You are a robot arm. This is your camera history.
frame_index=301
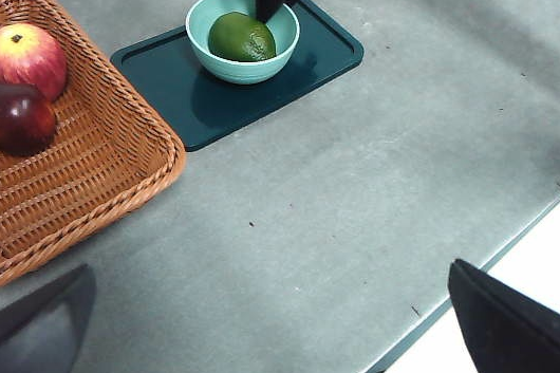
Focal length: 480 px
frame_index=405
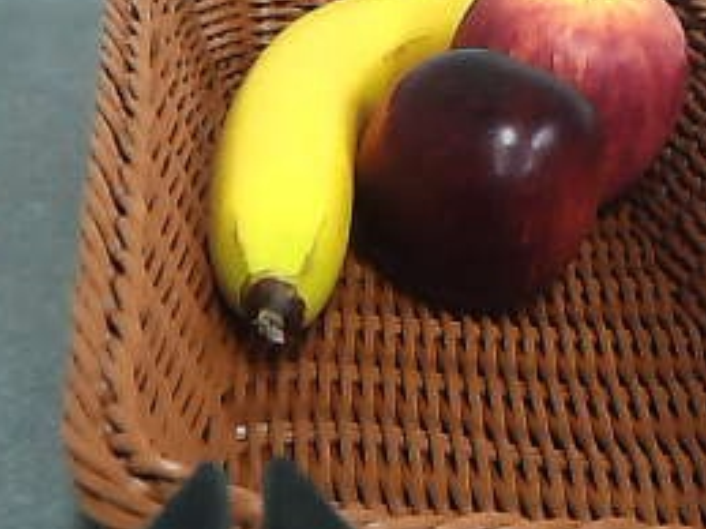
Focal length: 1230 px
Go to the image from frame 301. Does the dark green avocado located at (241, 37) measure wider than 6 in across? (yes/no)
no

